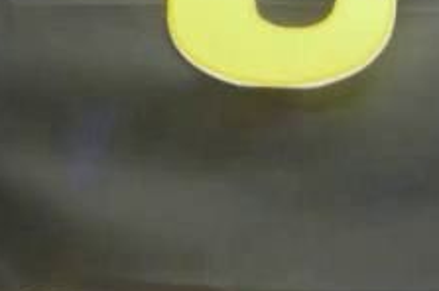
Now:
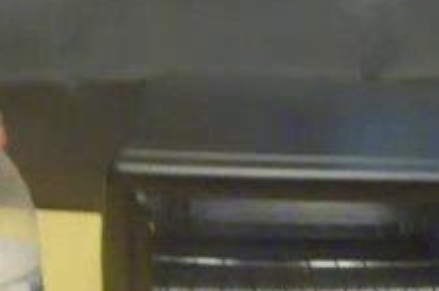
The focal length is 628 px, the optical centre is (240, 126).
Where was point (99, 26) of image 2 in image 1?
[260, 240]
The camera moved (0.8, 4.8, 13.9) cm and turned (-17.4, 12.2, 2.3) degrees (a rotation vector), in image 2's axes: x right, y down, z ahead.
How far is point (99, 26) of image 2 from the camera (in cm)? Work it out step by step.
Same point in image 1: (260, 240)
Lens distortion: too large to triangulate
Depth by eye ≈ 66.7 cm
